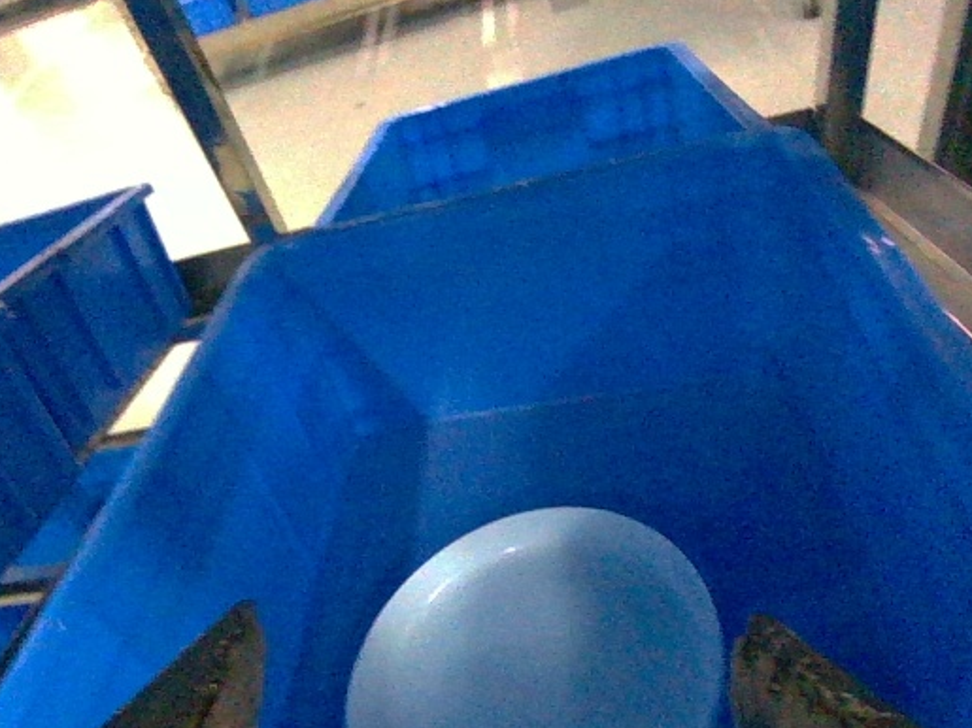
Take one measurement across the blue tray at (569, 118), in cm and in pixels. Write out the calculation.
True span ≈ 33.3 cm
Endpoints: (353, 168), (721, 84)
Span in the image = sqrt((721 - 353)^2 + (168 - 84)^2) = 377 px
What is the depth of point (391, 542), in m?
0.49
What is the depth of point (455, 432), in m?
0.56
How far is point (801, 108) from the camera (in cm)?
80.3
